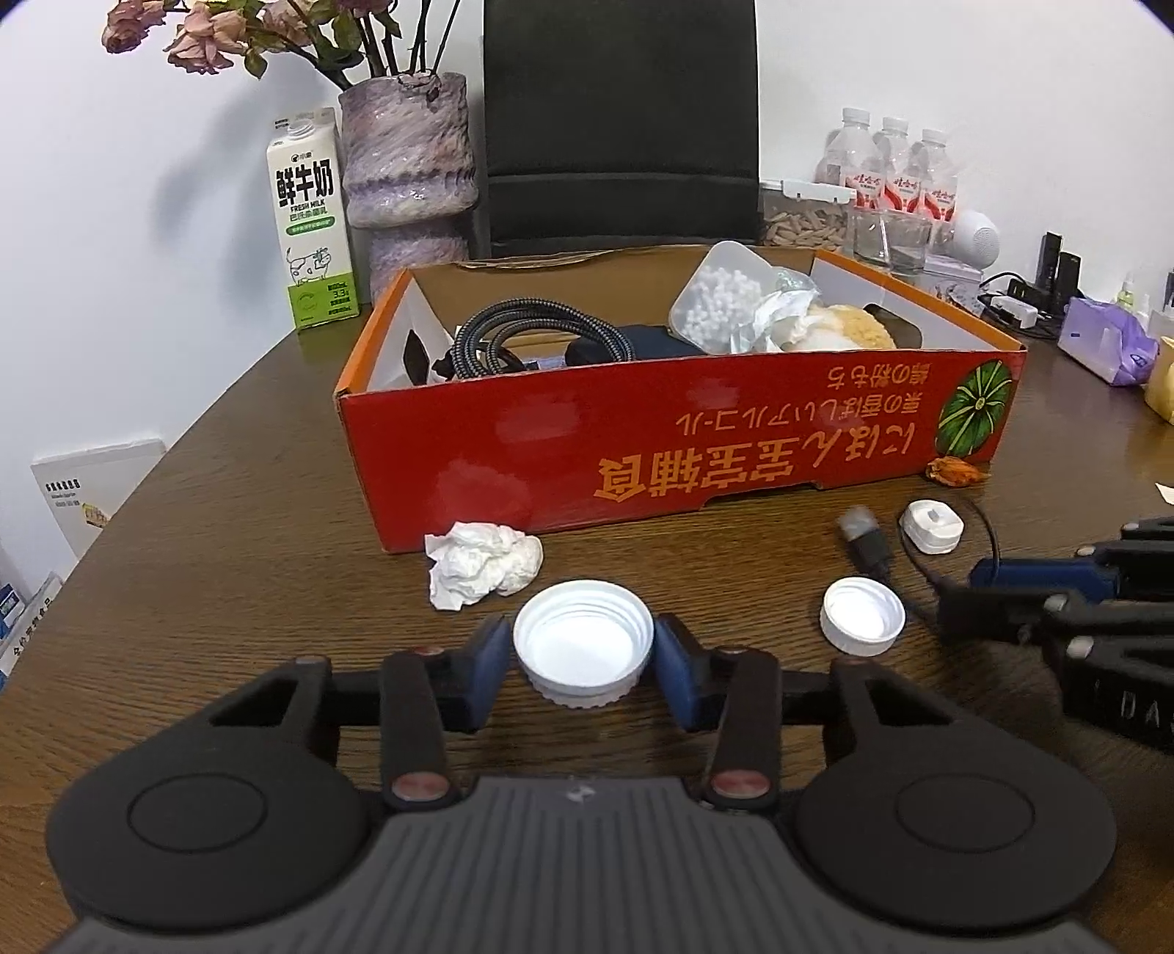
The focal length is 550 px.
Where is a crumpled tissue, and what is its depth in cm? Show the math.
Pixel: (481, 562)
Edge pixels: (430, 569), (542, 559)
Size in pixels = √((542 - 430)² + (569 - 559)²) = 112 px
Physical size ≈ 4.0 cm
Depth = focal length × physical size / size in pixels = 550 × 4.0 / 112 = 19.6 cm
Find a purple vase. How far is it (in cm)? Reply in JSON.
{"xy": [408, 169], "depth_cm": 41.1}
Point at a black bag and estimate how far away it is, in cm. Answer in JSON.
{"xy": [621, 125], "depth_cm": 41.8}
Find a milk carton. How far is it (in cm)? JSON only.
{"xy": [310, 221], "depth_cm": 45.1}
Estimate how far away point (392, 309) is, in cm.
27.0
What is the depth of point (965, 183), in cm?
52.4
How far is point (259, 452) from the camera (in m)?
0.291
